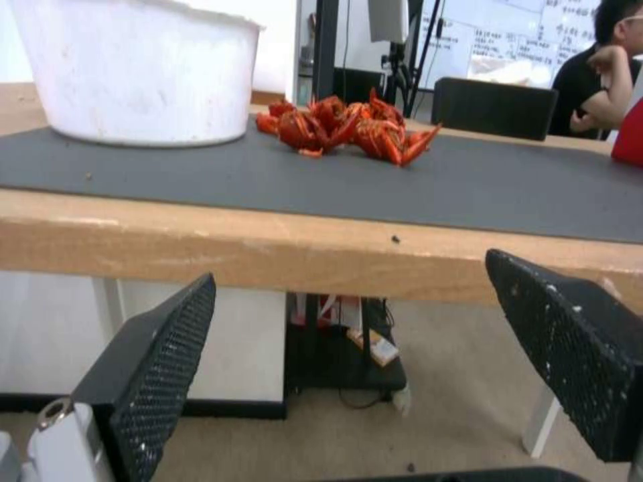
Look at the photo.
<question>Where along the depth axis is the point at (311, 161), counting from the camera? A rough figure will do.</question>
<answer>roughly 0.29 meters</answer>
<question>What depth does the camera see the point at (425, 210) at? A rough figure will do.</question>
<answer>roughly 0.21 meters</answer>
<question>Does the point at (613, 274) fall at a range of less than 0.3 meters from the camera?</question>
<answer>yes</answer>
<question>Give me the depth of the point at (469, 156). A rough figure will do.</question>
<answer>roughly 0.41 meters</answer>
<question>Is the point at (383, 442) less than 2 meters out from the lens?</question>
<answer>yes</answer>
